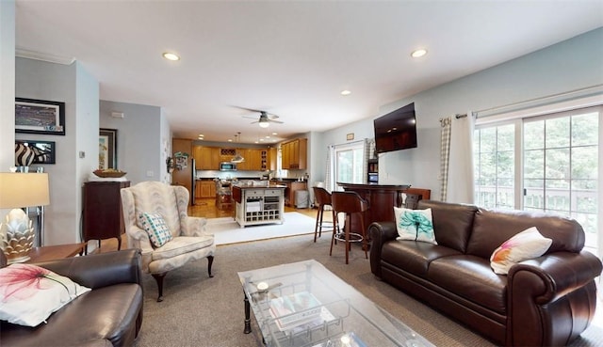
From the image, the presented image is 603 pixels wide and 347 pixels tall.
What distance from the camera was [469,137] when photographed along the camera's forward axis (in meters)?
3.21

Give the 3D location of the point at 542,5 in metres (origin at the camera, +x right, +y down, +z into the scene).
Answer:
(1.96, -1.37, 1.89)

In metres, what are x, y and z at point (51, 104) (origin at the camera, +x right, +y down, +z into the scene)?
(-2.98, -0.82, 2.76)

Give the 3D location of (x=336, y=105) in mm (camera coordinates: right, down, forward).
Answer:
(726, -1394, 4773)

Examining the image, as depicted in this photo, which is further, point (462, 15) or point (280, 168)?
point (280, 168)

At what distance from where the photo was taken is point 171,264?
7.15ft

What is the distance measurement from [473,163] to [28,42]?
17.9 ft

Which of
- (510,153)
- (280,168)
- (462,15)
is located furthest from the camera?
(280,168)

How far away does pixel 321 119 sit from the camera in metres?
6.04

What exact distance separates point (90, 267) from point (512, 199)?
4.35 meters

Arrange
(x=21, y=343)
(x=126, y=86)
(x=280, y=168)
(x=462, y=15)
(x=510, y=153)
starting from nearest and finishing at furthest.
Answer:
(x=21, y=343) → (x=462, y=15) → (x=510, y=153) → (x=126, y=86) → (x=280, y=168)

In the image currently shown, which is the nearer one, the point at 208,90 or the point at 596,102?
the point at 596,102

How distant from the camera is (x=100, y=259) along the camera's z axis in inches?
62.3

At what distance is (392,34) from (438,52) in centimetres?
74

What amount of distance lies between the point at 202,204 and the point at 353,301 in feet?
26.2

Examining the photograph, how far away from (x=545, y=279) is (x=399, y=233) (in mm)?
1245

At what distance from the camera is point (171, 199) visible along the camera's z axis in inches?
111

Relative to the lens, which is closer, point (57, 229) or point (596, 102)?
point (596, 102)

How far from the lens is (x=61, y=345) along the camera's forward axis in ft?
3.28

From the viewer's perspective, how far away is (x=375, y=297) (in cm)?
224

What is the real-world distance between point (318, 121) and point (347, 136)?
3.17ft

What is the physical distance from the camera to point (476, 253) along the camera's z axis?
2174 mm

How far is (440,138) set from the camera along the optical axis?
144 inches
